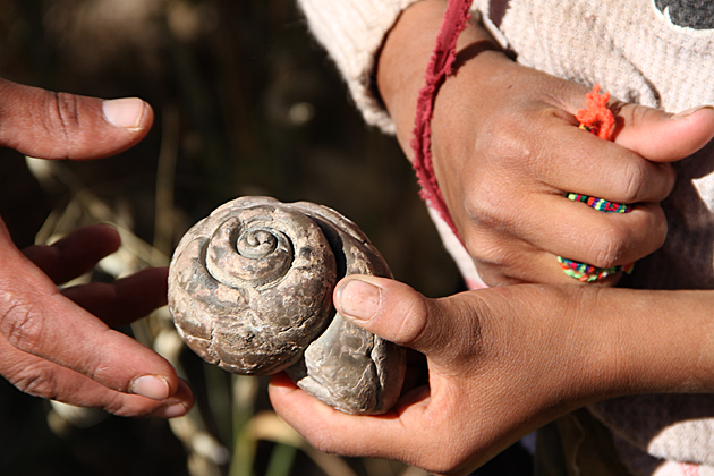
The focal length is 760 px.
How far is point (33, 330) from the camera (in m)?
0.210
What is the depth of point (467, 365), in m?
0.209
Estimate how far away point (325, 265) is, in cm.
21.1
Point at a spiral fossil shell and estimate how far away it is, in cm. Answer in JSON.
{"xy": [282, 299], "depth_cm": 20.5}
